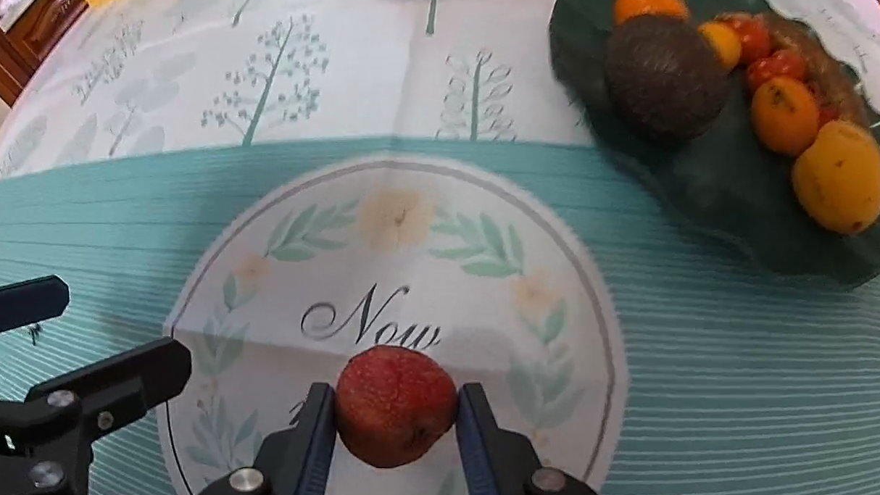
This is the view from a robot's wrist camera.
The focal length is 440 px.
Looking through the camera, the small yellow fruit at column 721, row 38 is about 16.6 centimetres away.
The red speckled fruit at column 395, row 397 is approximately 3.1 centimetres in width.
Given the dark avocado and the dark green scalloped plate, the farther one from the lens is the dark green scalloped plate.
